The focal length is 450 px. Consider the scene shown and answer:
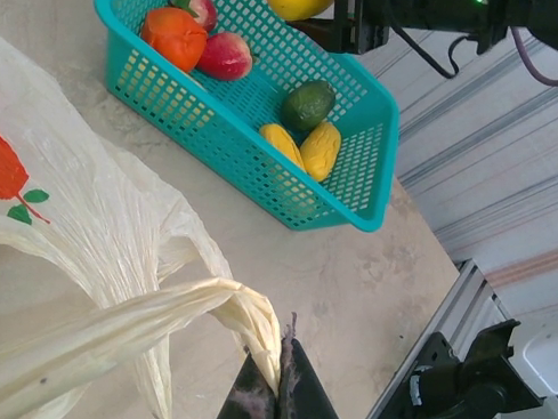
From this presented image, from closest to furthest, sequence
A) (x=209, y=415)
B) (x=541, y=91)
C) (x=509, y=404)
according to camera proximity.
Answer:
(x=209, y=415) < (x=509, y=404) < (x=541, y=91)

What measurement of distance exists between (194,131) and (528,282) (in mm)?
614

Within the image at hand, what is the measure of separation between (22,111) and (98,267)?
0.328 feet

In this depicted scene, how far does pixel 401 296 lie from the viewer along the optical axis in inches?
24.42

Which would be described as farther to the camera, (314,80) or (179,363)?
(314,80)

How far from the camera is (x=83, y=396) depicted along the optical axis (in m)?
0.332

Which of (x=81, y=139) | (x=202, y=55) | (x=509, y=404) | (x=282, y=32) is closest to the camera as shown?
(x=81, y=139)

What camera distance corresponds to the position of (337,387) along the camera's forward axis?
1.586 ft

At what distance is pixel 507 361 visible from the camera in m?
0.439

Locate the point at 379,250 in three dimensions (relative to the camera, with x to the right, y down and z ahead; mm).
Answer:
(142, 58, 635)

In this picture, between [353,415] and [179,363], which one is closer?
[179,363]

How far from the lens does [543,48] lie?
619 mm

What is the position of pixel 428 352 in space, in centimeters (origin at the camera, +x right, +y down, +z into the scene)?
(19.8, 18.9, 59.2)

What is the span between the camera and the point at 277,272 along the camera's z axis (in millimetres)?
502

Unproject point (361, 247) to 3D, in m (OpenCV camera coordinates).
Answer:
(0.112, 0.051, 0.613)

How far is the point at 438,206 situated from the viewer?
31.02 inches

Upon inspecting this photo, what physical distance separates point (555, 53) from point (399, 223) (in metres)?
0.316

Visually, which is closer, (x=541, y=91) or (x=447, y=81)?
(x=541, y=91)

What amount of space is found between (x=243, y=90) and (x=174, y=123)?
0.170m

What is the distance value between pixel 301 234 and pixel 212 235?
0.423 feet

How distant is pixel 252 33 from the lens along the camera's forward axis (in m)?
0.592

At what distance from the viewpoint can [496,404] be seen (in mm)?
446

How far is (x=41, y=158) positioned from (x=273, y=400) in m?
0.227
